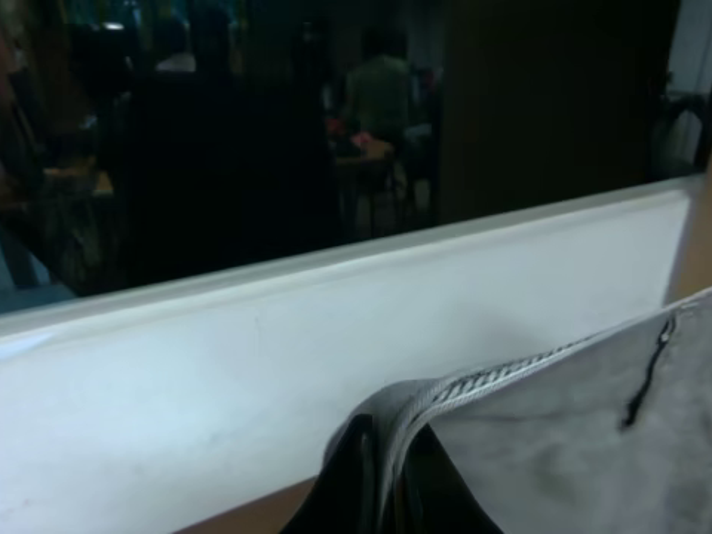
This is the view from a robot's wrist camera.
The distance between the lens and the spot at pixel <254, 122> is 61 cm.
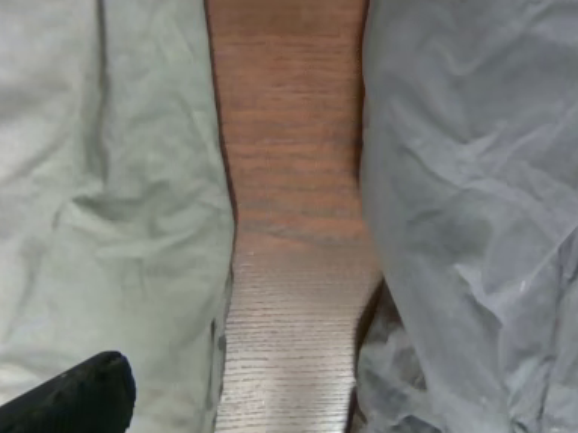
The distance between the lens and the spot at pixel <347, 121> is 33 cm.
